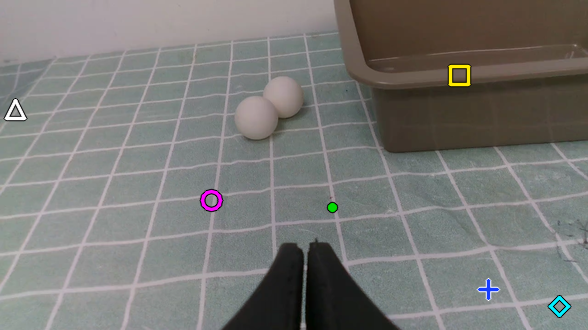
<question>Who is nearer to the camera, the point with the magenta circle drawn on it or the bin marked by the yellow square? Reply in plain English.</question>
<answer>The bin marked by the yellow square sits closer.</answer>
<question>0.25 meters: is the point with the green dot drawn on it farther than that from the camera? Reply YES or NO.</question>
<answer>YES</answer>
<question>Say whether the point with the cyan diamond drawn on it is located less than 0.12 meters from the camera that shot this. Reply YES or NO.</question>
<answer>NO</answer>
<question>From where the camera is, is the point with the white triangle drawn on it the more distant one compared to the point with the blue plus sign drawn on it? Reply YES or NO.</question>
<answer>YES</answer>
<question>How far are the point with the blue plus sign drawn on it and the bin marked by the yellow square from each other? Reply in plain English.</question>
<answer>Looks like 0.142 meters.</answer>
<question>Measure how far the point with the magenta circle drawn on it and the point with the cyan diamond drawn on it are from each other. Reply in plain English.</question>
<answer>Estimated: 0.248 meters.</answer>
